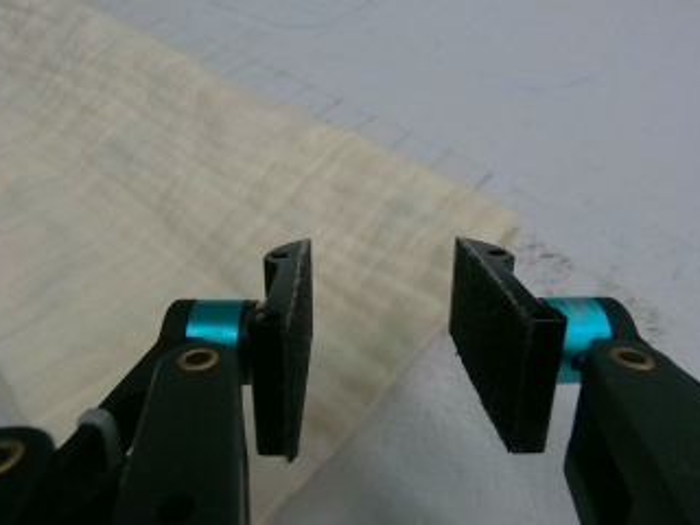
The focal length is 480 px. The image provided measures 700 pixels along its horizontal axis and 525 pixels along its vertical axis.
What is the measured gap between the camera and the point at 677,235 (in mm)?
167

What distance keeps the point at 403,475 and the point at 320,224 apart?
0.09 meters

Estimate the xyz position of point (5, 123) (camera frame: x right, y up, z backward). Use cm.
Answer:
(-15.8, 6.4, -21.1)

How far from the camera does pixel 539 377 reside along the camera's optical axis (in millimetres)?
71

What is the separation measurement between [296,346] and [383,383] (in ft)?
0.20

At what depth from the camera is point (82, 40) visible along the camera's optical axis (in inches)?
10.17

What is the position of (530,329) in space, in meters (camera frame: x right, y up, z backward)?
(0.026, -0.010, -0.069)

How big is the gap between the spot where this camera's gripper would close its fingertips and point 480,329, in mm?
32

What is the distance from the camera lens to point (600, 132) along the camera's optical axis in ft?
0.67

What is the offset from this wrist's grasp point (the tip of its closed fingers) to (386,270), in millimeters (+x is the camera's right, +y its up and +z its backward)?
(6, 4, -41)

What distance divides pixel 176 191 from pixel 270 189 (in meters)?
0.04

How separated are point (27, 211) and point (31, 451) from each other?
15.7 centimetres

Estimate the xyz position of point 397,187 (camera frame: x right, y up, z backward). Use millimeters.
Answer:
(17, 28, -178)

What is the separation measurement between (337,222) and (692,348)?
11.4cm

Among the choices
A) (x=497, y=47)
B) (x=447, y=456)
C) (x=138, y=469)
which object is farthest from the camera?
(x=497, y=47)

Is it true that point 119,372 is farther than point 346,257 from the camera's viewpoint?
No

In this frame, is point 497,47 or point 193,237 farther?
point 497,47

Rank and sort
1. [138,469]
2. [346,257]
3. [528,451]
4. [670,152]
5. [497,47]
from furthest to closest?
1. [497,47]
2. [670,152]
3. [346,257]
4. [528,451]
5. [138,469]

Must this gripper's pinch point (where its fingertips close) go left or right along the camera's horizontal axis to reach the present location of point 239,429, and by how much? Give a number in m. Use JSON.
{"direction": "left", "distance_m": 0.018}

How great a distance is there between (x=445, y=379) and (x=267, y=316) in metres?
0.08

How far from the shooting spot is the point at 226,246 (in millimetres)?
164

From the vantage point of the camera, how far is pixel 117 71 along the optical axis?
9.25 inches

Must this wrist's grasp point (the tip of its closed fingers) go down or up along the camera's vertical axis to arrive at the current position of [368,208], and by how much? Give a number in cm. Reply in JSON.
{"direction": "up", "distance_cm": 2.6}

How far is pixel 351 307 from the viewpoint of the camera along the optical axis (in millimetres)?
149

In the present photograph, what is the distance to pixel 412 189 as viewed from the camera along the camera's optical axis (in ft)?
0.58

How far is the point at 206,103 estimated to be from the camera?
8.36 inches

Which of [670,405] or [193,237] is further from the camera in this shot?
[193,237]
